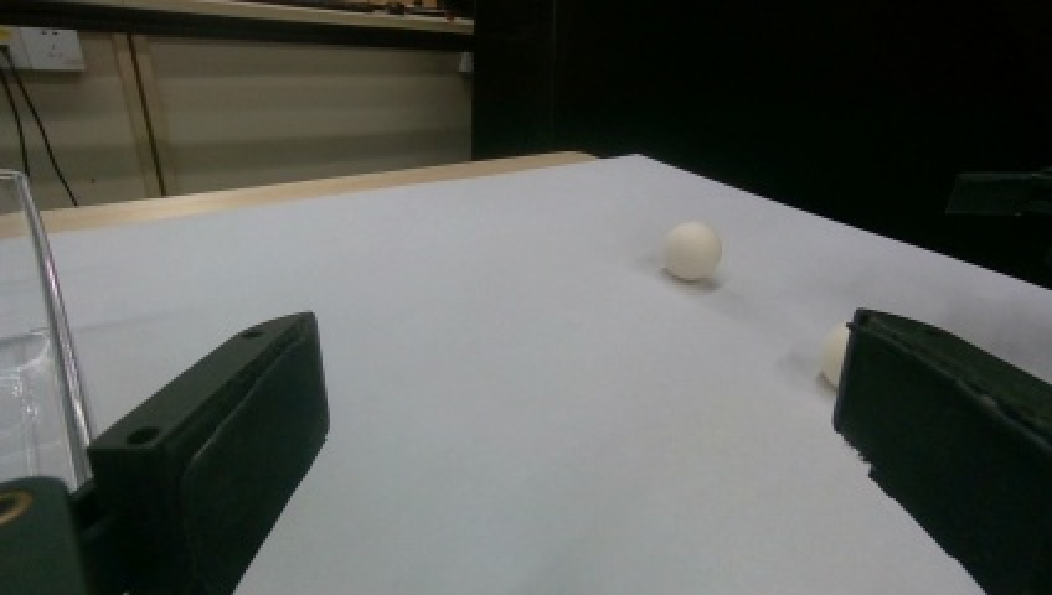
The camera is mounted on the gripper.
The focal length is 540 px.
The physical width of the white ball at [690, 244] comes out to 0.035 meters.
